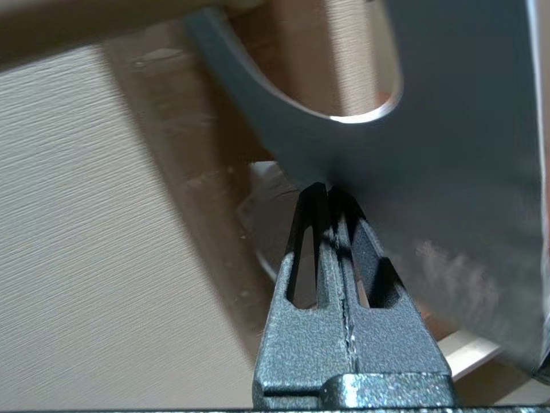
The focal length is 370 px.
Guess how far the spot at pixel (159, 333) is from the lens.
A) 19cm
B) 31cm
A
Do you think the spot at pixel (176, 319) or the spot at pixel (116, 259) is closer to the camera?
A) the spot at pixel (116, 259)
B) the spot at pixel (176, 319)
A
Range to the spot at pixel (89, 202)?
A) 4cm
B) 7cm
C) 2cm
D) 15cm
D
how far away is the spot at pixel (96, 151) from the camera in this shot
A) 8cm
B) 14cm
B
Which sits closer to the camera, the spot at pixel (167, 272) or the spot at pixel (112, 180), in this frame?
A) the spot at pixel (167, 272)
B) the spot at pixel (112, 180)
B
